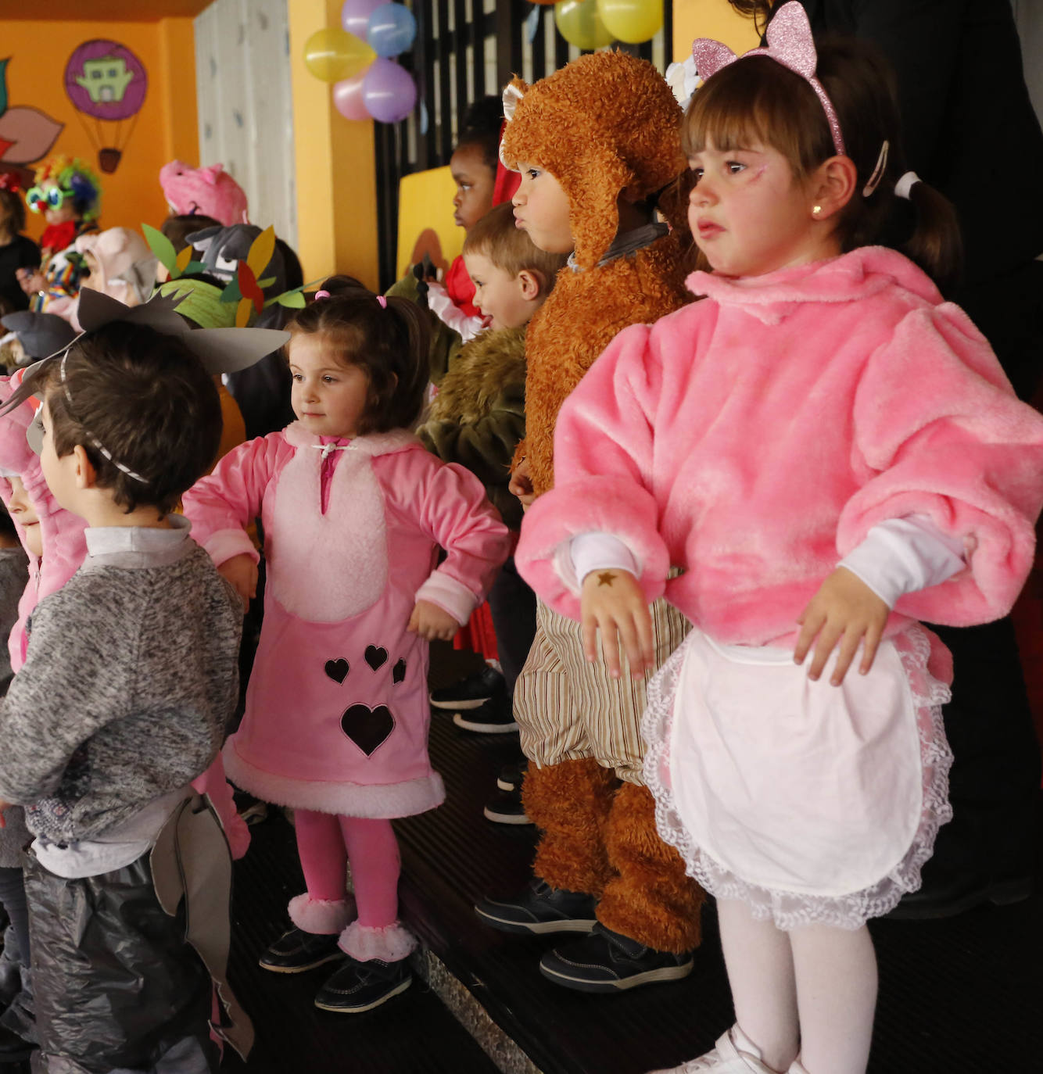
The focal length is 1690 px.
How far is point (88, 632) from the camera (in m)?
1.787
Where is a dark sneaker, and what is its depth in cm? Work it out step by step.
Location: (611, 964)
Opposite edges: (539, 962), (691, 964)
Size in the image = sqrt((691 - 539)^2 + (964 - 962)^2) = 152 px
Actual size ≈ 17.7 cm
Distance from the camera = focal length * actual size / size in the image = 1690 * 17.7 / 152 = 196.8 cm
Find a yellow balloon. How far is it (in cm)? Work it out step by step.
Location: (336, 55)
Opposite edges: (304, 53), (376, 57)
Size in the image = sqrt((376 - 304)^2 + (57 - 53)^2) = 72 px
Actual size ≈ 17.3 cm
Distance from the camera = focal length * actual size / size in the image = 1690 * 17.3 / 72 = 406.1 cm
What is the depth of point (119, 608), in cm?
179.9
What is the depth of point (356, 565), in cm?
201.8
